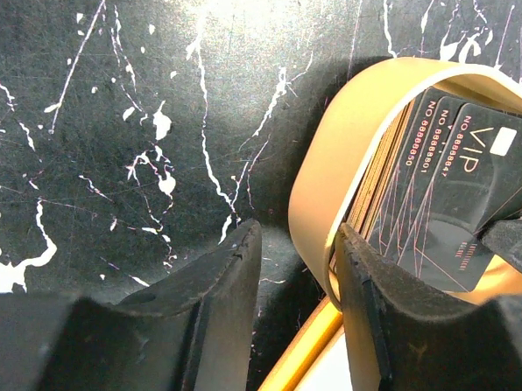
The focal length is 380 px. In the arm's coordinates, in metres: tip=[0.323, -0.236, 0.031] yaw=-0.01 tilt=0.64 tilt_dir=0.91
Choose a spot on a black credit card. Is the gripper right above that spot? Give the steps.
Black credit card: pixel (501, 145)
Spot straight below the gripper: (296, 229)
Gap right in the picture ≈ 0.081 m
Gap up in the picture ≈ 0.031 m
Picture right, in the arm's axes = (cos(yaw), sin(yaw)) = (cos(-0.01), sin(-0.01)) = (1.000, -0.010)
Picture up, in the arm's axes = (-sin(yaw), cos(yaw)) = (0.010, 1.000)
Move = gap right × picture right + gap up × picture up = 0.081 × (1.000, -0.010) + 0.031 × (0.010, 1.000) = (0.081, 0.030) m
New position = tip + move = (0.323, -0.236) + (0.081, 0.030) = (0.404, -0.206) m
Distance to move = √(0.081² + 0.030²) = 0.086 m
Lined up (within 0.02 m)? 0.086 ≥ 0.02, so no
